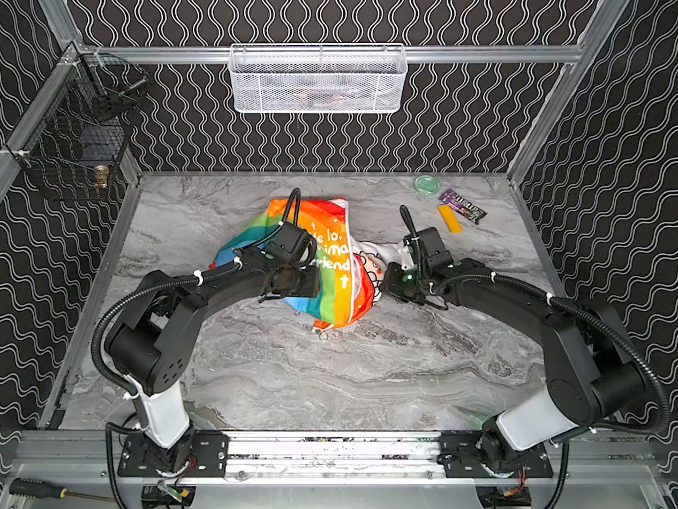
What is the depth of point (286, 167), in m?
1.251
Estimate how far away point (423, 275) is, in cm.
76.2
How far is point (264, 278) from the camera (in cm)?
64.4
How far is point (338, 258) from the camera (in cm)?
93.2
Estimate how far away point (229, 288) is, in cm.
57.5
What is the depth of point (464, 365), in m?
0.867
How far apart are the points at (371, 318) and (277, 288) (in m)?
0.329
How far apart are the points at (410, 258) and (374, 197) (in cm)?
42.9
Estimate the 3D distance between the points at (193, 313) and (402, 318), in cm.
59.3
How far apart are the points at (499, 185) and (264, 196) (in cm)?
70.5
